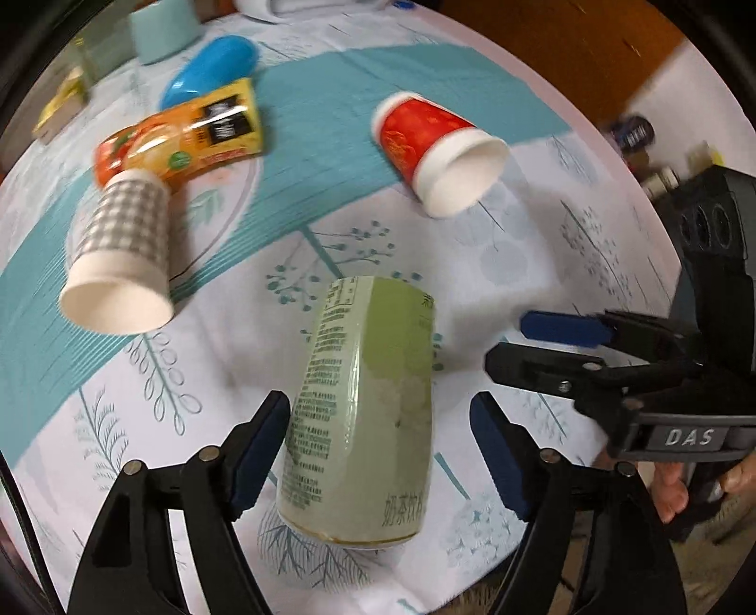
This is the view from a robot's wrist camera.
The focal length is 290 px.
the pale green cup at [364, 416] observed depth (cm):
9.4
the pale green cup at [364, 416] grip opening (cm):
5.3
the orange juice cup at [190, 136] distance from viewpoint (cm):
12.8
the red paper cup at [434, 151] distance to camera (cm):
14.0
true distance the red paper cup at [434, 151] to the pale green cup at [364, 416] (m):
0.139
